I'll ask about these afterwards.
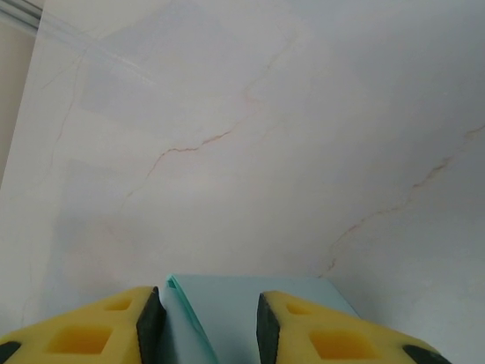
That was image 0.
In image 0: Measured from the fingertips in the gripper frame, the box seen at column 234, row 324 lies one centimetre to the right, one centimetre down and zero centimetres forward.
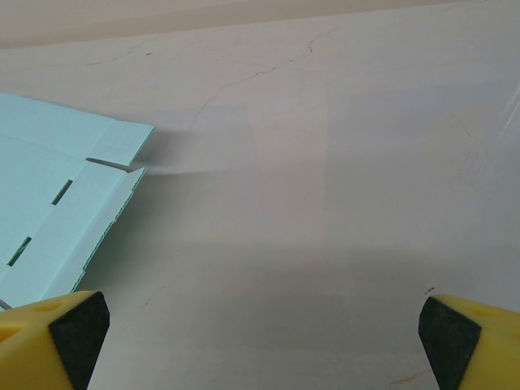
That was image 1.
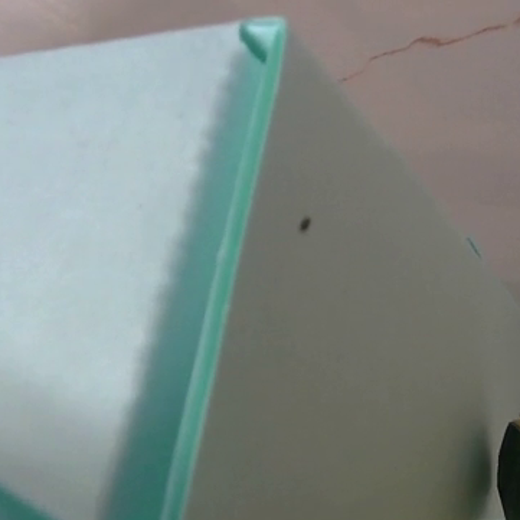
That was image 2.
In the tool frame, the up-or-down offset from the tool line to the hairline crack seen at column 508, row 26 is six centimetres up.
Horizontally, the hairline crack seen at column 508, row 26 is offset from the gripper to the right.
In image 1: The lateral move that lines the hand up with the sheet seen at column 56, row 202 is fourteen centimetres to the left.
